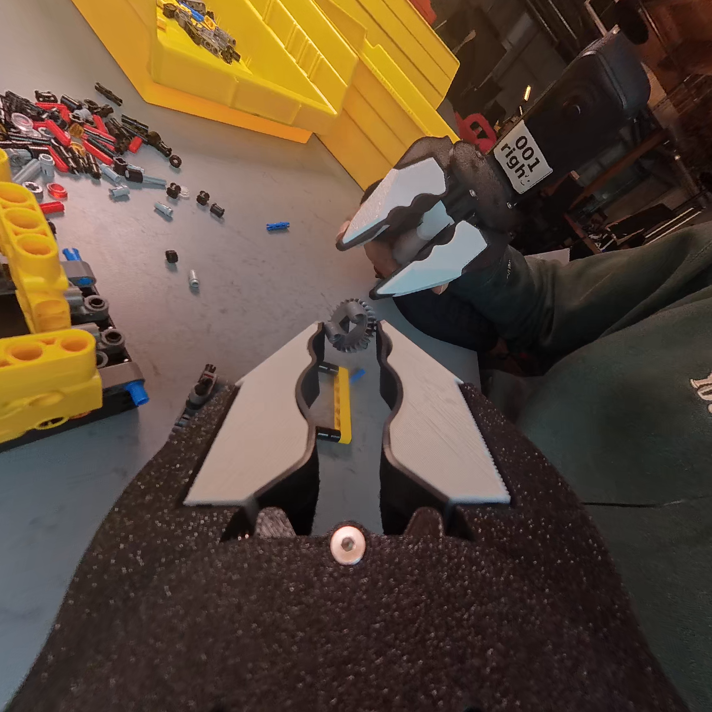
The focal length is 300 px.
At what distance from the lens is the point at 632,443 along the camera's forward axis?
20.9 centimetres

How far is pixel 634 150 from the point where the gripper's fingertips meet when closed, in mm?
6823

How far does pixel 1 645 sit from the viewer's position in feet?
0.288

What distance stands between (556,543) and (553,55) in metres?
6.374

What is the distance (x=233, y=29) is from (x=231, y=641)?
0.583 m

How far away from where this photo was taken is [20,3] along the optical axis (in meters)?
0.216

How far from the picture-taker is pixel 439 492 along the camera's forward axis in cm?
6.5

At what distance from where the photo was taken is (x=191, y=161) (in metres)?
0.240

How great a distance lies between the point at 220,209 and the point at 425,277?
163mm

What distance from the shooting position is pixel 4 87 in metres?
0.176

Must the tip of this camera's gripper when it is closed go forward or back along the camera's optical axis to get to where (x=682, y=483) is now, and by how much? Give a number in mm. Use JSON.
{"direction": "forward", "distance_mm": 28}

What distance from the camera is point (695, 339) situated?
22.4 cm

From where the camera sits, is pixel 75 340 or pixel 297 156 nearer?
pixel 75 340

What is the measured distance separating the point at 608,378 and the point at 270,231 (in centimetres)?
30.7

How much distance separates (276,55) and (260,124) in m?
0.127

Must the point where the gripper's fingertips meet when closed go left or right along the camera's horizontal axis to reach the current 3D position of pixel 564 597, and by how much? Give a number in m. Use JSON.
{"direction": "right", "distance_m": 0.034}

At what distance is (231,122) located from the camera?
29.5cm

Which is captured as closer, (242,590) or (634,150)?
(242,590)

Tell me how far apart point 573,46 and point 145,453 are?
645.7 cm

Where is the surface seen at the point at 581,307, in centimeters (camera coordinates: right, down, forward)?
(25.2, -5.4, 33.4)

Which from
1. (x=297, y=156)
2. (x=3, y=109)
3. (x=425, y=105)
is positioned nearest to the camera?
(x=3, y=109)

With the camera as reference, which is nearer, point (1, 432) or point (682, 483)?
point (1, 432)

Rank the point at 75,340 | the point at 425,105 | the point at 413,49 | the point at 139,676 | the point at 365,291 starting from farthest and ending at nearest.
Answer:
the point at 413,49 → the point at 425,105 → the point at 365,291 → the point at 75,340 → the point at 139,676

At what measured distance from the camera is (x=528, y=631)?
0.140 feet

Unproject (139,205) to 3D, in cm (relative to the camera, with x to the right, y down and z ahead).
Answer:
(-13.8, -9.6, 19.1)

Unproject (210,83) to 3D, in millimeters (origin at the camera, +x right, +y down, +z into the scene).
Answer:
(-117, -218, 239)

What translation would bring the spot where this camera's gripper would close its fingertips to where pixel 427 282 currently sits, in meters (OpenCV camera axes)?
(0.041, -0.029, 0.021)
